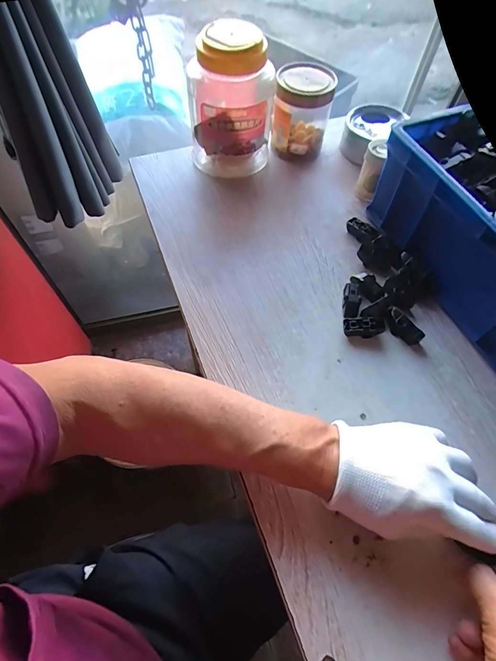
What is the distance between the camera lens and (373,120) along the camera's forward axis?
58.2 cm

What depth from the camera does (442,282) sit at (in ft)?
1.417

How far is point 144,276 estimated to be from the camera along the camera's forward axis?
1.230 meters

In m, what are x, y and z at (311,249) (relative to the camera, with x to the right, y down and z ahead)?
(0.086, -0.109, 0.487)

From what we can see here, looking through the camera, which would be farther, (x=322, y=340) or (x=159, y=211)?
(x=159, y=211)

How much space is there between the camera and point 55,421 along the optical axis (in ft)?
0.832

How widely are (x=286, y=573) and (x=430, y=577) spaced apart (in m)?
0.119

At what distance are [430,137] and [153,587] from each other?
0.629 m

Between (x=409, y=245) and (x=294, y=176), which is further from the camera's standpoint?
(x=294, y=176)

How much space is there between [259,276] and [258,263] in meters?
0.023

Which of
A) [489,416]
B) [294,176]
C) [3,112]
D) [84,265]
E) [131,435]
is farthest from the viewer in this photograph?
[84,265]

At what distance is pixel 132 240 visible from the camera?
48.56 inches

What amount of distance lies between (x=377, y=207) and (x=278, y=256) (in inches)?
6.10

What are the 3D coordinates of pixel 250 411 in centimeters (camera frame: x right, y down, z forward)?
(0.2, 7.0, 30.7)

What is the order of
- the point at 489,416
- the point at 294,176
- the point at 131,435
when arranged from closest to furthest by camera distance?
the point at 131,435
the point at 489,416
the point at 294,176

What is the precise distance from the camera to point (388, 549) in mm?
310

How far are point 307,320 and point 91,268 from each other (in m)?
1.017

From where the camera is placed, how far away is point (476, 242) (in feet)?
1.200

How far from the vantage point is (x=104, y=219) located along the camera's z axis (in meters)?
1.226

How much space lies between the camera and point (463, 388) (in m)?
0.395

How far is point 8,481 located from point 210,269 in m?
0.317

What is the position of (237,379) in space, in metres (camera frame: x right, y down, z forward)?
(-0.011, 0.054, 0.398)

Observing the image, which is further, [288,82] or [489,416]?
[288,82]
